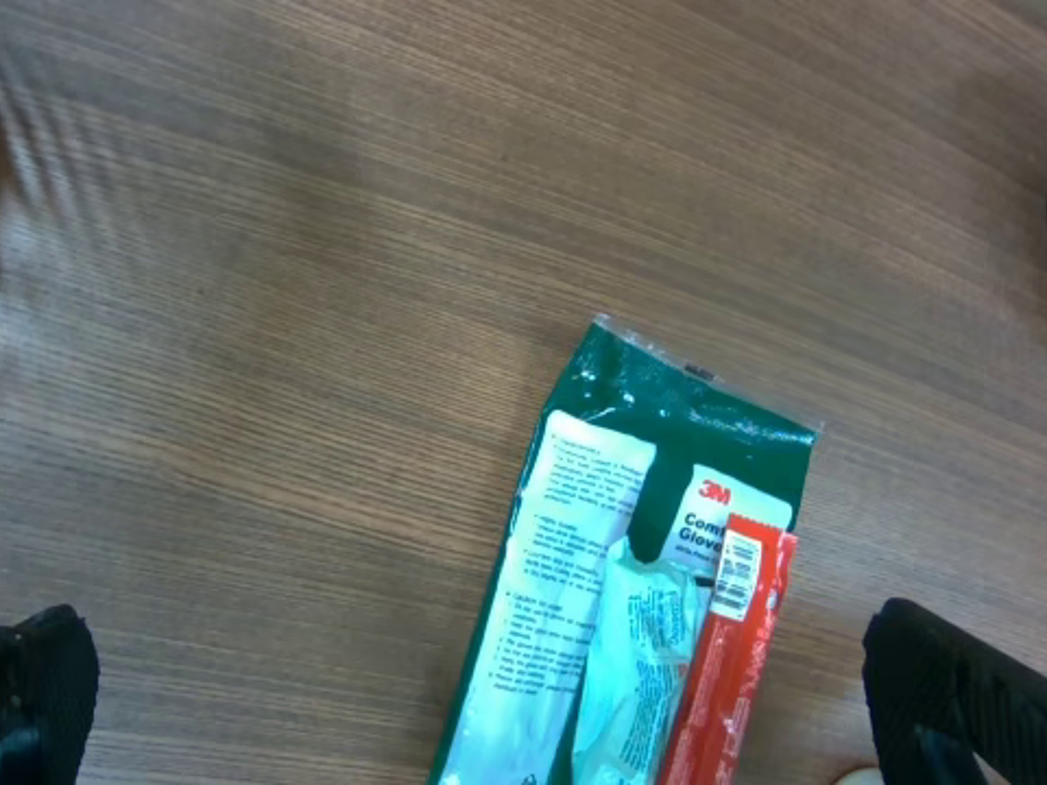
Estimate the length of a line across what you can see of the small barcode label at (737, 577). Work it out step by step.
Physical span ≈ 3.1 cm
Endpoints: (729, 616), (746, 537)
Apparent span = √((746 − 729)² + (616 − 537)²) = 81 px
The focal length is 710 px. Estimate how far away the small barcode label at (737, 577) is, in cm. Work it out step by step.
Depth = focal length × physical span ÷ apparent span = 710 × 3.1 ÷ 81 = 27.2 cm
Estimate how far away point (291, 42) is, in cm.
29.4
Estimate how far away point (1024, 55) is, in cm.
40.7
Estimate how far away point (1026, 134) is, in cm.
40.5
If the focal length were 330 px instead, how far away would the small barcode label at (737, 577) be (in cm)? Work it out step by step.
Depth = focal length × physical span ÷ apparent span = 330 × 3.1 ÷ 81 = 12.6 cm
